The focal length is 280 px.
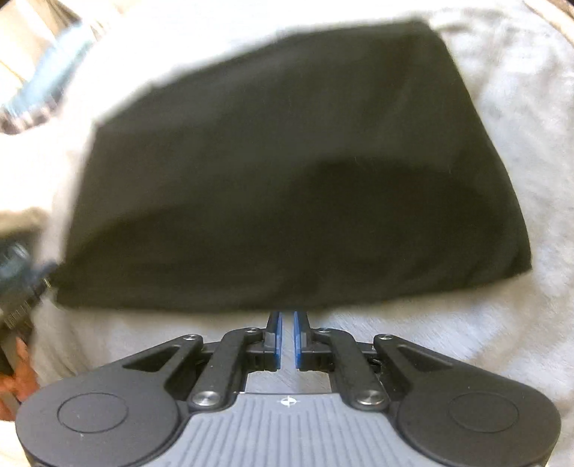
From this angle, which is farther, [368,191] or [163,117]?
[163,117]

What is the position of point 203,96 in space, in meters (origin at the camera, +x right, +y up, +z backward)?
(-0.108, 0.178, -0.321)

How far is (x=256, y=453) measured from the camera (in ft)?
0.13

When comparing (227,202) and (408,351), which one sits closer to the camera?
(408,351)

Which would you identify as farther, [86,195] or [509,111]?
[86,195]

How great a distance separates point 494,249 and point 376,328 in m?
0.11

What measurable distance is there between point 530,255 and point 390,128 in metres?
0.16

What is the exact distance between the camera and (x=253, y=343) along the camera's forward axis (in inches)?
3.75

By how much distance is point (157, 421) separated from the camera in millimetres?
45

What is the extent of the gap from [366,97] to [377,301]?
0.627 feet

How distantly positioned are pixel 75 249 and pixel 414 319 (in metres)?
0.42

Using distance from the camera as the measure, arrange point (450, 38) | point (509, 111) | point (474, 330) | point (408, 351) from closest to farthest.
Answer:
point (408, 351) → point (474, 330) → point (509, 111) → point (450, 38)

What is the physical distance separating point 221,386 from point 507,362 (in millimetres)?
209

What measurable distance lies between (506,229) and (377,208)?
11.1 cm

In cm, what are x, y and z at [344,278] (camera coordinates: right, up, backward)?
(4.3, -3.3, -20.5)

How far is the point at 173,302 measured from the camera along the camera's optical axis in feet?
0.80

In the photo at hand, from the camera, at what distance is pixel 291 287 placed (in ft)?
0.71

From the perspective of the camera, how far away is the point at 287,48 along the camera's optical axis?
1.008ft

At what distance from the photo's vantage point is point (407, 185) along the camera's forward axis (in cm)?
20.8

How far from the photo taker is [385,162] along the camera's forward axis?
0.719ft

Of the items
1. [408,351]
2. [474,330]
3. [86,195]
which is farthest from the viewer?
[86,195]

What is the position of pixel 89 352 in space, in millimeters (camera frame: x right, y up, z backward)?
(-254, -147, -270)

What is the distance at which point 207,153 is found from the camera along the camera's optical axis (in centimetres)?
28.3
